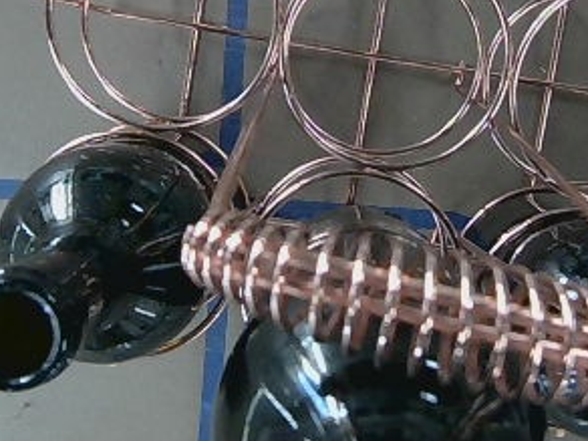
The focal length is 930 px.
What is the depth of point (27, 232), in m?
0.292
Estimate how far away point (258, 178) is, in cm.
45.9
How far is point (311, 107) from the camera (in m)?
0.457
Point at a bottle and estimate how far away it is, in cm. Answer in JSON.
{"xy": [85, 282], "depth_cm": 22.9}
